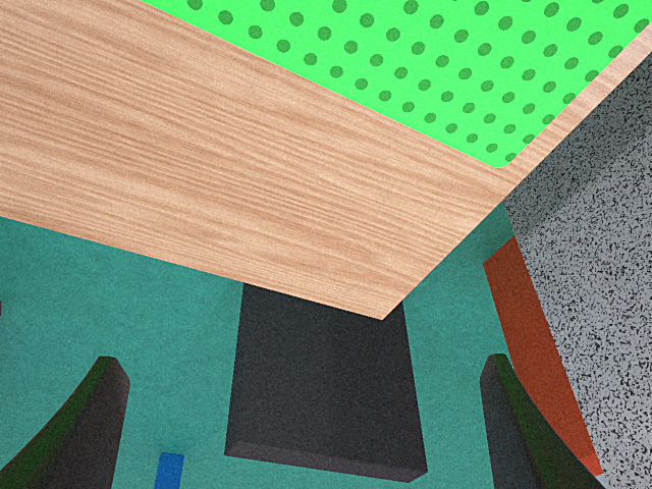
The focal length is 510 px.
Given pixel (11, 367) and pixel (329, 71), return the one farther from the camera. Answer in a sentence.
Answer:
In this photo, of pixel (11, 367) and pixel (329, 71), the more distant one is pixel (11, 367).
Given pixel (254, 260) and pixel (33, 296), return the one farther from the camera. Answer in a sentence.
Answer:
In this photo, of pixel (254, 260) and pixel (33, 296), the more distant one is pixel (33, 296).
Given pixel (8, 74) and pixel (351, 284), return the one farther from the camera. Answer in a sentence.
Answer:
In this photo, of pixel (8, 74) and pixel (351, 284), the more distant one is pixel (351, 284).
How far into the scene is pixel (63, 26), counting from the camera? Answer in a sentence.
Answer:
The distance between the lens and pixel (63, 26) is 268 millimetres.
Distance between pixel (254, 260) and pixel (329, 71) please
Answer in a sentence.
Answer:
The estimated distance from pixel (329, 71) to pixel (254, 260) is 176 millimetres.
